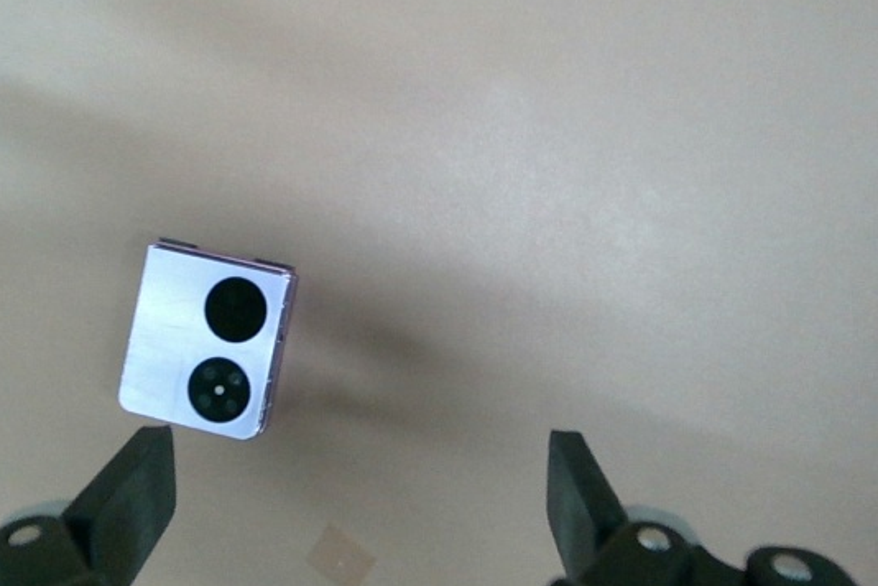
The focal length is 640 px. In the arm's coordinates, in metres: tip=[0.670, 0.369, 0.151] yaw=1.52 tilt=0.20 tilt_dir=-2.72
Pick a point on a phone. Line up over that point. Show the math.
Phone: pixel (207, 341)
Going straight down, the gripper lands at: (413, 352)
Error right in the image ≈ -0.101 m
Error up in the image ≈ 0.008 m
Image right, in the arm's axes = (cos(yaw), sin(yaw)) = (cos(1.52), sin(1.52)) = (0.051, 0.999)
Image up, in the arm's axes = (-sin(yaw), cos(yaw)) = (-0.999, 0.051)
Move = error right × image right + error up × image up = -0.101 × (0.051, 0.999) + 0.008 × (-0.999, 0.051) = (-0.013, -0.100) m
New position = tip + move = (0.670, 0.369) + (-0.013, -0.100) = (0.657, 0.269) m
Distance to move = √((-0.013)² + (-0.100)²) = 0.101 m
Lined up to begin with (within 0.02 m)? 0.101 ≥ 0.02, so no
